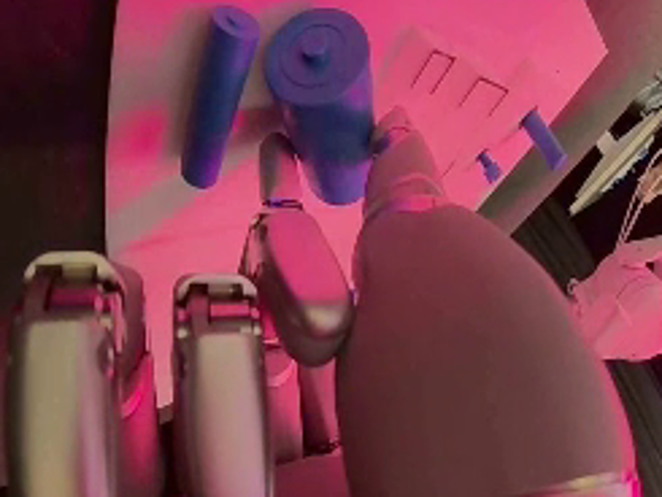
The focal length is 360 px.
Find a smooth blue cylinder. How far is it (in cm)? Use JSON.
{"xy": [325, 90], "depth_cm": 10.3}
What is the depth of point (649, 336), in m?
0.32
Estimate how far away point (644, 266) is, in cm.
34.2
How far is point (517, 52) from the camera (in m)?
0.20
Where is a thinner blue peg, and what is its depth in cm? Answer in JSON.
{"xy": [214, 95], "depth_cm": 9.5}
